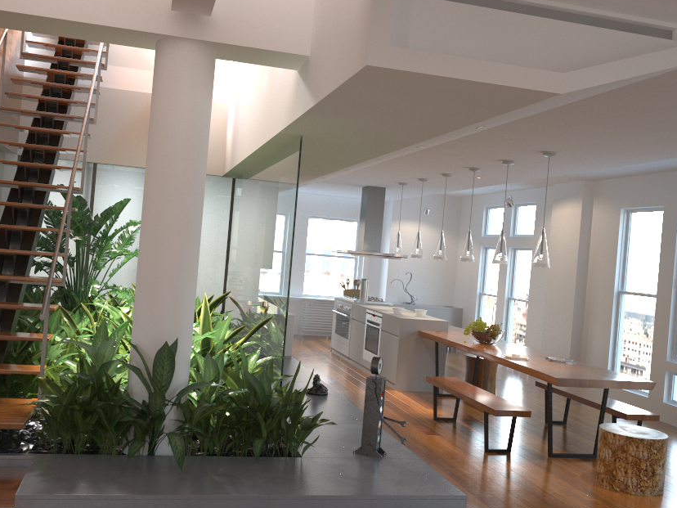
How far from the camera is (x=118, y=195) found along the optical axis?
26.0 feet

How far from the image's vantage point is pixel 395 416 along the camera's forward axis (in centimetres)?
696

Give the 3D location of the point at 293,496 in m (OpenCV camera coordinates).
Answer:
(-0.21, 1.13, 3.37)

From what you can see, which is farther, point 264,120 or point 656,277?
point 656,277

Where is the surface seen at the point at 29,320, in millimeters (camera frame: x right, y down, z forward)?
(-2175, 467, 5052)

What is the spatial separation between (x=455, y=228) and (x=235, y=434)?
9722 mm

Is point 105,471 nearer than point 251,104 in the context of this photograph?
Yes

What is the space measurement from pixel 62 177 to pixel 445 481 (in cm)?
567

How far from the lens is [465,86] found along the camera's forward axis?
312 cm

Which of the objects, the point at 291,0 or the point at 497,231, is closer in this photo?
the point at 291,0

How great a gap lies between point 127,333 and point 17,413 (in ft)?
6.58

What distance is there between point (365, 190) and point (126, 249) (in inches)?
173

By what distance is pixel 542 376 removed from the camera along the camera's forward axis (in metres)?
5.79

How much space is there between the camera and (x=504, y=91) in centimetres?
316

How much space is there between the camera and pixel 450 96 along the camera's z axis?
11.0 feet

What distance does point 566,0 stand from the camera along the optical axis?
3230 mm

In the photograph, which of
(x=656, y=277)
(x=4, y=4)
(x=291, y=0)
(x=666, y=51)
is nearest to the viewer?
(x=666, y=51)

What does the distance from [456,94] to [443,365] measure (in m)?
5.62

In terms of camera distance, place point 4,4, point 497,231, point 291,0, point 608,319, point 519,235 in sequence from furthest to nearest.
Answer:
point 497,231, point 519,235, point 608,319, point 291,0, point 4,4

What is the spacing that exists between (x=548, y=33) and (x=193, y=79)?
5.92 feet

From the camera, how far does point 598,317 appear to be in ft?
29.8

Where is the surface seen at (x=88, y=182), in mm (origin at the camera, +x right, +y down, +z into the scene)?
(-2723, -775, 7824)

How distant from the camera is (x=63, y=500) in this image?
310 centimetres
